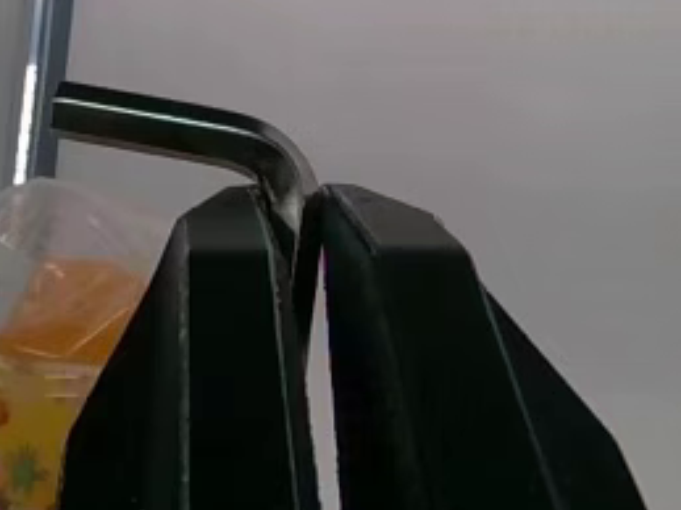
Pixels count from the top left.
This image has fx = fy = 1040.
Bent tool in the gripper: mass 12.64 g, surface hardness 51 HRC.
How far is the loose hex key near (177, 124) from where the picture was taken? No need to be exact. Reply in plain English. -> From the lens, the loose hex key near (177, 124) is about 100 mm away.
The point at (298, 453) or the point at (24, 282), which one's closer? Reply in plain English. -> The point at (24, 282) and the point at (298, 453) differ in depth, and the closer of them is the point at (298, 453).
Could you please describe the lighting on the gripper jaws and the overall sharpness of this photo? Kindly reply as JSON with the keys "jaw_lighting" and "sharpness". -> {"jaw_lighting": "dark, in shadow", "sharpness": "somewhat soft"}
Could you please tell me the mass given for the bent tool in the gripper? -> The bent tool's mass is given as 12.64 g.
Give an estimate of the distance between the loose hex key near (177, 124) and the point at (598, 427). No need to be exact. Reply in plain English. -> The segment joining the loose hex key near (177, 124) and the point at (598, 427) has a length of 48 mm.
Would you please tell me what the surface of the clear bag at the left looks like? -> Shiny and wrinkled
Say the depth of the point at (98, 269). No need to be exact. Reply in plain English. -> The depth of the point at (98, 269) is 524 mm.
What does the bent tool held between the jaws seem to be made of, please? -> It seems to be made of metal.
